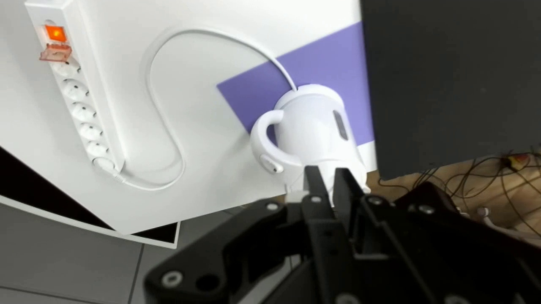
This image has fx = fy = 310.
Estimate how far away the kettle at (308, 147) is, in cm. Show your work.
Physical span ≈ 14.9 cm
Endpoints: (260, 164), (352, 133)
Apparent span = √((352 − 260)² + (164 − 133)²) = 97 px
Distance = focal length × physical span ÷ apparent span = 310 × 14.9 ÷ 97 = 47.6 cm
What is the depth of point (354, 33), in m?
0.484
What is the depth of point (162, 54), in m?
0.488
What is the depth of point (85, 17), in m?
0.443
